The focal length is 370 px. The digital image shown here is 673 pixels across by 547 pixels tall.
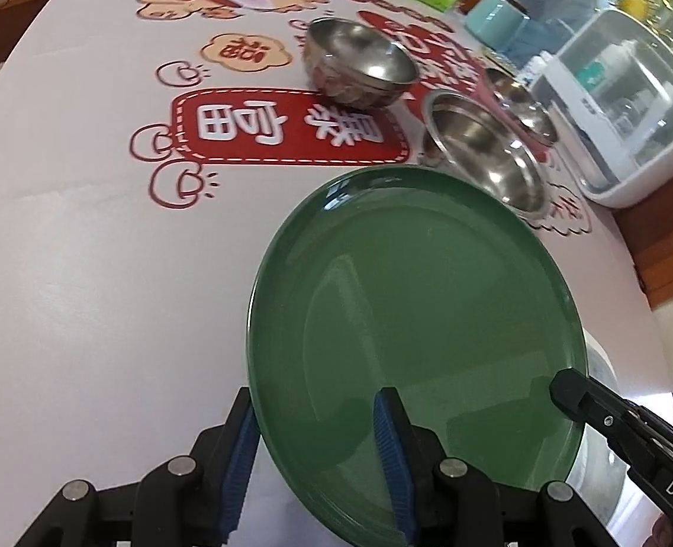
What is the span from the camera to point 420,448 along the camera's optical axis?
0.08 metres

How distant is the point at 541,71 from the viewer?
492 mm

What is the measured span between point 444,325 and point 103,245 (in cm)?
19.2

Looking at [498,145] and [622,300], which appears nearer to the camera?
[498,145]

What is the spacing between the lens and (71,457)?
130 millimetres

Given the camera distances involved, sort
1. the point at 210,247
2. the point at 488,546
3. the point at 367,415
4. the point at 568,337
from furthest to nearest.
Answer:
the point at 210,247 → the point at 568,337 → the point at 367,415 → the point at 488,546

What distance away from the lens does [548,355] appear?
17.0 centimetres

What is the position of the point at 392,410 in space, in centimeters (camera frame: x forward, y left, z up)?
(10.2, -1.7, -4.0)

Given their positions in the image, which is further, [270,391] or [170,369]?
[170,369]

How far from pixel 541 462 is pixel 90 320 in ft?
0.82

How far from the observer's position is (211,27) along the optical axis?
0.32 m

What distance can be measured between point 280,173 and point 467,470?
0.753 ft

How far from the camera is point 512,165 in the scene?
13.53 inches

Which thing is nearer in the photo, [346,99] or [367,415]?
[367,415]

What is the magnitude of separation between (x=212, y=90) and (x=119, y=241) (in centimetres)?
16.2

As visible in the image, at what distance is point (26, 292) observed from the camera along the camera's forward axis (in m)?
0.15

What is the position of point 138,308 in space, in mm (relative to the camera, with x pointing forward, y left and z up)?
(179, 109, -18)

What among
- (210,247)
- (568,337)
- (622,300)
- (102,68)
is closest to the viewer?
(568,337)

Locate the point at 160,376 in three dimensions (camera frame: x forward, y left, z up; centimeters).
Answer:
(16.8, 9.1, -5.3)

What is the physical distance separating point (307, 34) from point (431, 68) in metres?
0.26

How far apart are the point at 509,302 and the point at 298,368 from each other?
11.5 cm

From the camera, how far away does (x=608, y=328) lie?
1.170ft

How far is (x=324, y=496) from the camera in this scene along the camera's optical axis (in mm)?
106
